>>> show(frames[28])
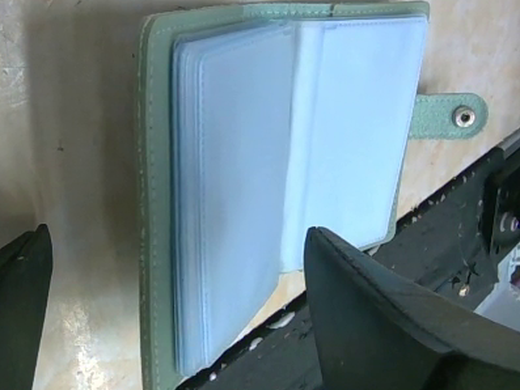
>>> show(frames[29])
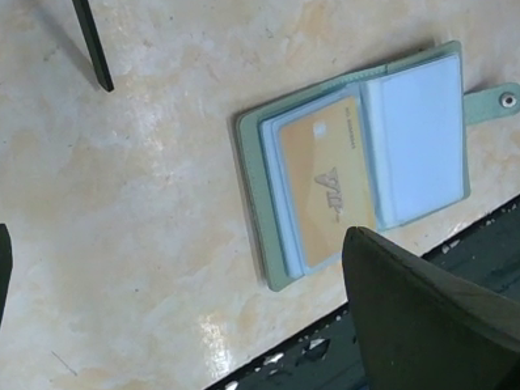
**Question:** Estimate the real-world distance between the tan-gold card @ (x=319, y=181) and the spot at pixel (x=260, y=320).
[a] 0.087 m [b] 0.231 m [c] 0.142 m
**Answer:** [a] 0.087 m

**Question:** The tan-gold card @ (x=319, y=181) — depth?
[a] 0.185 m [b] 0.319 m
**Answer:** [b] 0.319 m

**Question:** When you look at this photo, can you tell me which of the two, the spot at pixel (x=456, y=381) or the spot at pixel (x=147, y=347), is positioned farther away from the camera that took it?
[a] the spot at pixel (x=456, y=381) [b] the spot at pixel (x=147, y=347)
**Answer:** [b] the spot at pixel (x=147, y=347)

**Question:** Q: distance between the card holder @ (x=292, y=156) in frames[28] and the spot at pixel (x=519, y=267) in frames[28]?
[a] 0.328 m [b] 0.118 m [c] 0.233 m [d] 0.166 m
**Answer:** [a] 0.328 m

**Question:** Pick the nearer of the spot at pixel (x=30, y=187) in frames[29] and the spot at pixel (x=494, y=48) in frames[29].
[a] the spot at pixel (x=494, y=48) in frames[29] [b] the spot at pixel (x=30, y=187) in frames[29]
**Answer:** [b] the spot at pixel (x=30, y=187) in frames[29]

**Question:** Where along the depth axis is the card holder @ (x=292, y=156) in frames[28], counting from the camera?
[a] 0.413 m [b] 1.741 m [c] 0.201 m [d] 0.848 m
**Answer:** [c] 0.201 m

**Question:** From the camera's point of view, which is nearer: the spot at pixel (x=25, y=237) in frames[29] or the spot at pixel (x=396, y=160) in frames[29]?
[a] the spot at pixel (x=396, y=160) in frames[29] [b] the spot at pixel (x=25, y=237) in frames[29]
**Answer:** [b] the spot at pixel (x=25, y=237) in frames[29]

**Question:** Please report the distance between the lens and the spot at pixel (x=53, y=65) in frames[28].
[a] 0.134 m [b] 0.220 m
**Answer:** [a] 0.134 m

